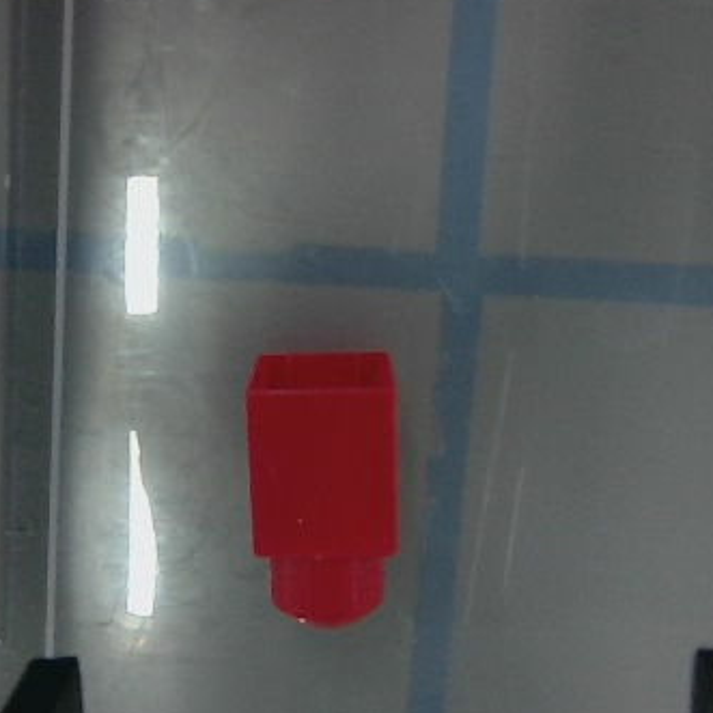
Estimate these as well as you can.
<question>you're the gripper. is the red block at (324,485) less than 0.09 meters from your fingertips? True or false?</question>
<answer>True.</answer>
